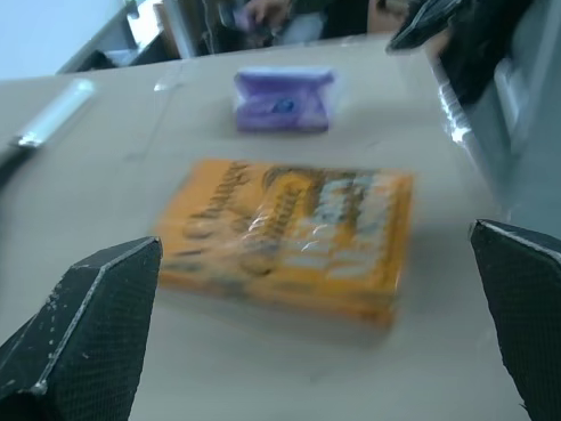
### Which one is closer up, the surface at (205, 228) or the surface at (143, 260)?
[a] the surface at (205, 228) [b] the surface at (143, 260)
b

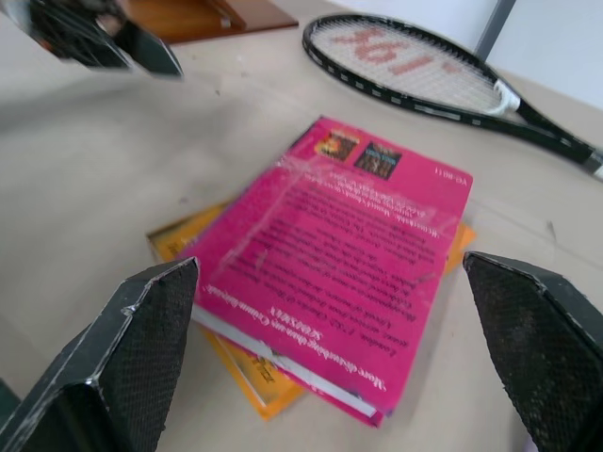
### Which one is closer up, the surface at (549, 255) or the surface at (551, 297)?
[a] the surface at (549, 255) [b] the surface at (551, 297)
b

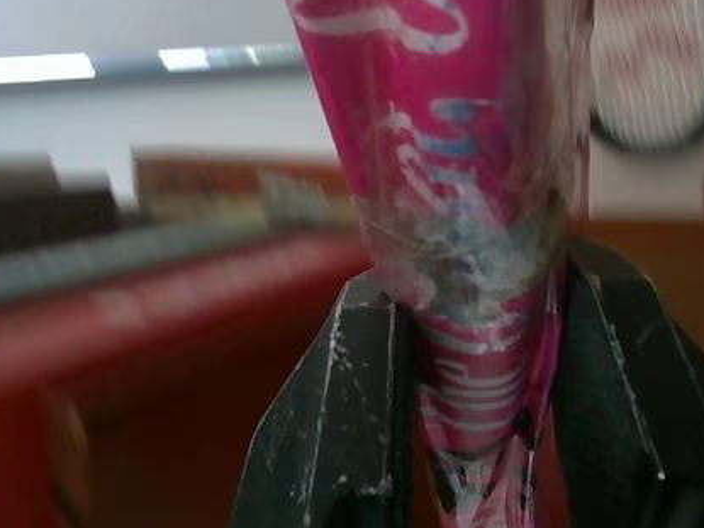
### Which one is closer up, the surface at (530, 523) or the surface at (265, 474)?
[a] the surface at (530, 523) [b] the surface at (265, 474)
b

